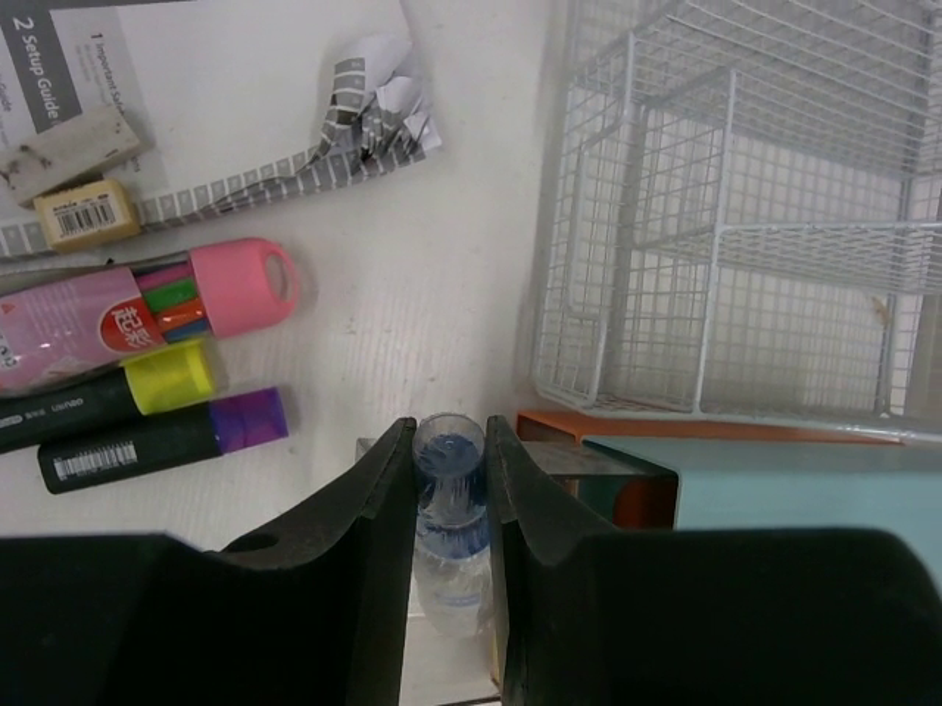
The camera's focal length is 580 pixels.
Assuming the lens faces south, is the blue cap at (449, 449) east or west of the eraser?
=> West
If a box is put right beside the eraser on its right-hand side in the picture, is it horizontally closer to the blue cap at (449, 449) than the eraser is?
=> Yes
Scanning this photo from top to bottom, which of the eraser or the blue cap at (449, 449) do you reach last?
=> The blue cap
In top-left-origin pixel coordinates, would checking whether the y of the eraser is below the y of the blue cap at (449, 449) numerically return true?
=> Yes
